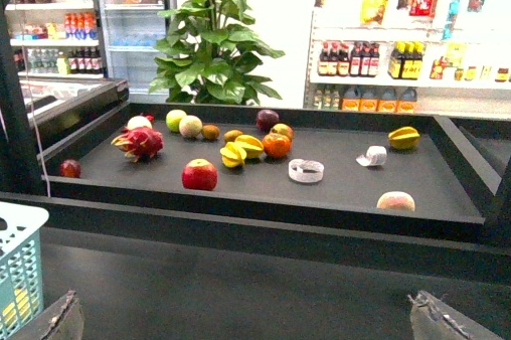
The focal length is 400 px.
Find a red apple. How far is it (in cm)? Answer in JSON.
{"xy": [199, 173], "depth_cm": 106.5}
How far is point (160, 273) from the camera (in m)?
0.780
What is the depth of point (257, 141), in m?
1.296
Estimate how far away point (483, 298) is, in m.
0.696
